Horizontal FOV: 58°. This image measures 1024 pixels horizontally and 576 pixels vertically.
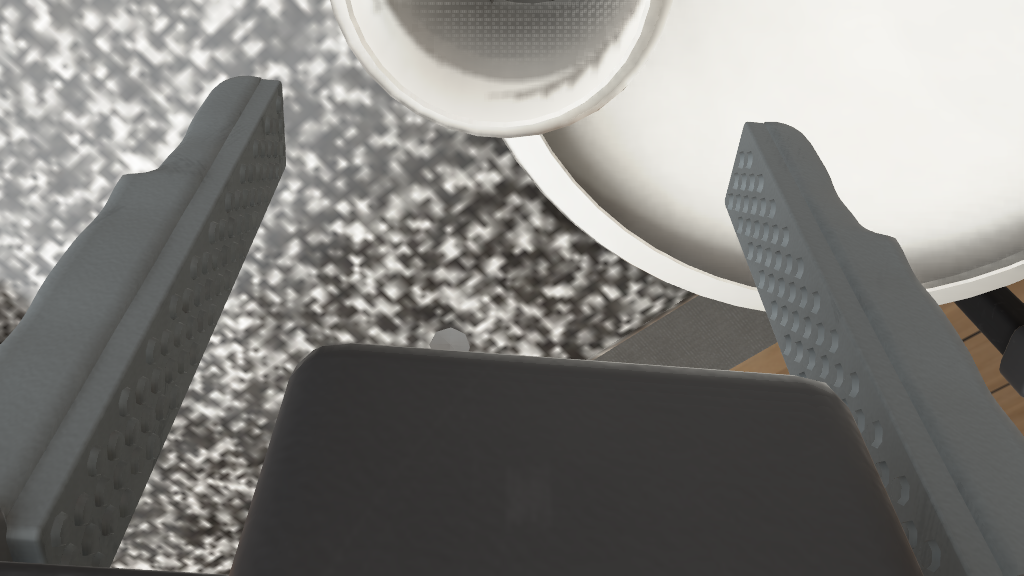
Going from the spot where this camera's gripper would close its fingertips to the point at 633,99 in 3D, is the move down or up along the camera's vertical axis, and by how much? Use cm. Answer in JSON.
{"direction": "up", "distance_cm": 3.5}

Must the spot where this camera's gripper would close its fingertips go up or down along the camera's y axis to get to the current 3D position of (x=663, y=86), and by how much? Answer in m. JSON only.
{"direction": "up", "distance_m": 0.039}

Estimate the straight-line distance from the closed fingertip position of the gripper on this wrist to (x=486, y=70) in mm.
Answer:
63

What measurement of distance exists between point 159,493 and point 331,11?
23.5 centimetres

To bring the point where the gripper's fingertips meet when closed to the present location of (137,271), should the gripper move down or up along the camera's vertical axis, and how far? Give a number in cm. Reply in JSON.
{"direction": "down", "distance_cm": 2.4}

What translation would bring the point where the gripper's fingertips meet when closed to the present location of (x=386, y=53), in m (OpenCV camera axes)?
(-0.027, -0.024, 0.032)

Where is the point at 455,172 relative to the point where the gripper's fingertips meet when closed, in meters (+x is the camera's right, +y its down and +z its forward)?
(-0.020, -0.014, 0.154)

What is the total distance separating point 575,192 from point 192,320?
198mm

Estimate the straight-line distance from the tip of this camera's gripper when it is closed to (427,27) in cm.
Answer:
7.4

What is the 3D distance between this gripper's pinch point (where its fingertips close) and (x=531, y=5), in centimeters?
11.5

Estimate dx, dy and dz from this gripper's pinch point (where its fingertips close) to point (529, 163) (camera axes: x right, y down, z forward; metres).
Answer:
(0.006, -0.014, 0.131)

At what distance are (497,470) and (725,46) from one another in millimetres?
271

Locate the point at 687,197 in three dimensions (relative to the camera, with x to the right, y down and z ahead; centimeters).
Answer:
(6.1, -3.1, 32.1)

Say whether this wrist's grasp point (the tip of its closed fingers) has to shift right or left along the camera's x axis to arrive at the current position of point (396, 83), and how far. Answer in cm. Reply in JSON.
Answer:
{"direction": "left", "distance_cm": 2.3}

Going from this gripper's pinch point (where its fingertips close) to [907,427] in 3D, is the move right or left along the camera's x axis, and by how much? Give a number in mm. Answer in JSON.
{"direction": "right", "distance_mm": 42}

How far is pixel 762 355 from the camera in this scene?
1.528 m

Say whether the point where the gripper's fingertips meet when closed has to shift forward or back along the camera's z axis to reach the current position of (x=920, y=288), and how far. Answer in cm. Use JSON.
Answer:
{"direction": "back", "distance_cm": 4.5}

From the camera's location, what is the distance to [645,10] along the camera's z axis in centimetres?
17.4

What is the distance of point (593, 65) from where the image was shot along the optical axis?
0.209 m

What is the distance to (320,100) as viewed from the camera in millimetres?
308
